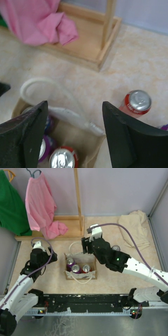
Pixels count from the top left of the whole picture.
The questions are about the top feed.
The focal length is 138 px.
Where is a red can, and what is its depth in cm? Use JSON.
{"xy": [60, 159], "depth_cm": 28.4}
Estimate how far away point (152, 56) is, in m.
0.514
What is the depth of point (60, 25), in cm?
54.3
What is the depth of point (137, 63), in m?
0.505
